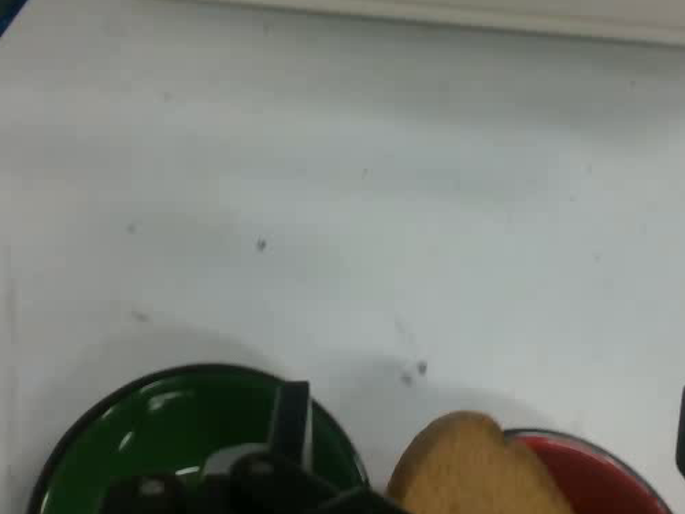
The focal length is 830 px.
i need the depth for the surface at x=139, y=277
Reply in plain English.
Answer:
Measured from the camera, the surface at x=139, y=277 is 46.1 cm away.
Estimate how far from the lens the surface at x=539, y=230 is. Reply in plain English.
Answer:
The surface at x=539, y=230 lies at roughly 51.7 cm from the camera.
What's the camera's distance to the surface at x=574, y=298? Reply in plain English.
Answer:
Along the camera's viewing axis, the surface at x=574, y=298 is 50.2 cm out.
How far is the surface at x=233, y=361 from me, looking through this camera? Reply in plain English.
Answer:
The camera is separated from the surface at x=233, y=361 by 45.1 cm.
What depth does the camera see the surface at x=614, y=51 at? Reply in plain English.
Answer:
Along the camera's viewing axis, the surface at x=614, y=51 is 59.1 cm out.
